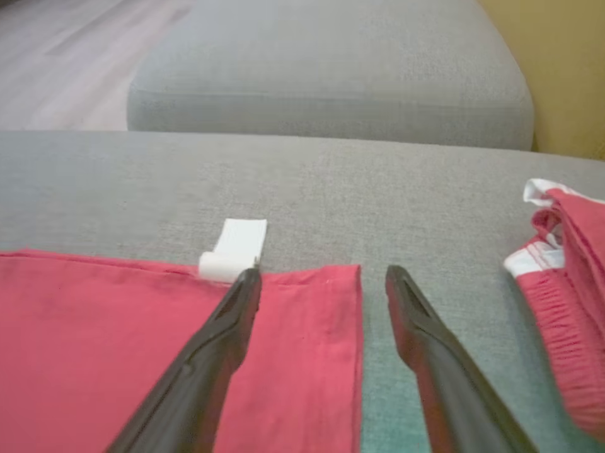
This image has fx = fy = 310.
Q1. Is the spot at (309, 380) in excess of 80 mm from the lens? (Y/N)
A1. Y

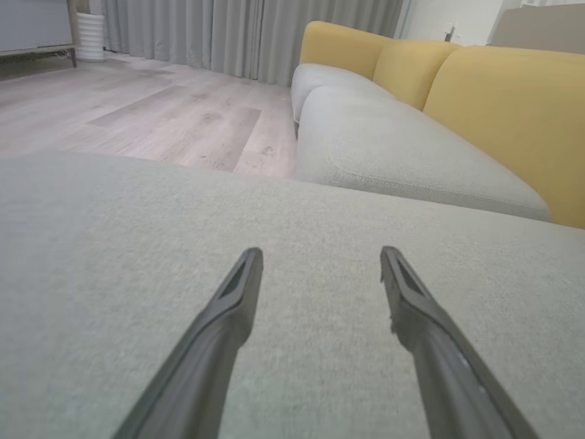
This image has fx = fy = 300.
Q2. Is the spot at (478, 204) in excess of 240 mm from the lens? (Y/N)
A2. Y

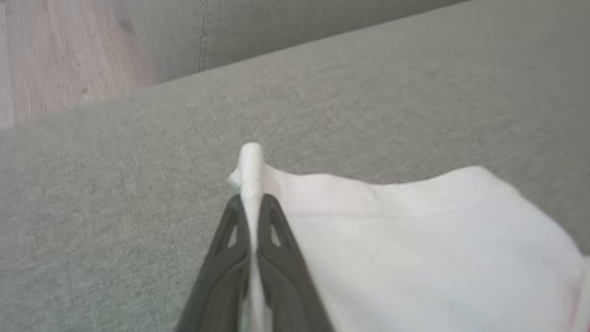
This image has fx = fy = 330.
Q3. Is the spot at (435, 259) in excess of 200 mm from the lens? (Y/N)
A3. N

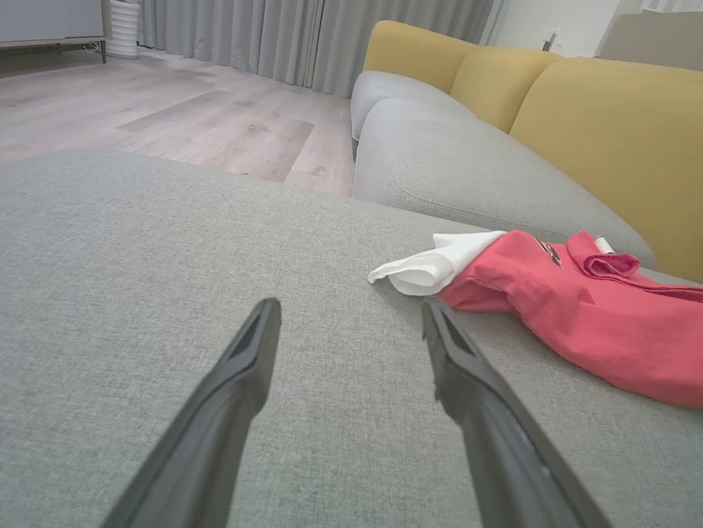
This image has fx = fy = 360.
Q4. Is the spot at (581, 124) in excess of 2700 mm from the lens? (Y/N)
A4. N

